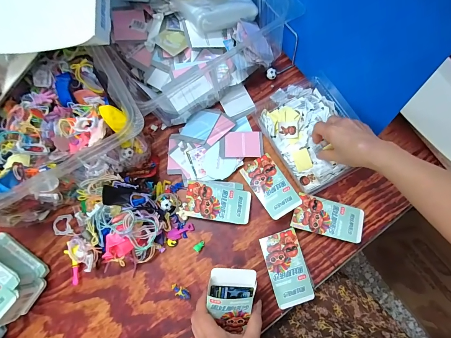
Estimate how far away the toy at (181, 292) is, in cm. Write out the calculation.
Edge pixels: (171, 287), (190, 297)
Real span ≈ 3.8 cm
Span in the image = √((190 − 171)² + (297 − 287)²) = 21 px
Focal length ≈ 260 px
Distance from the camera = focal length × real span ÷ span in the image = 260 × 3.8 ÷ 21 = 47.0 cm
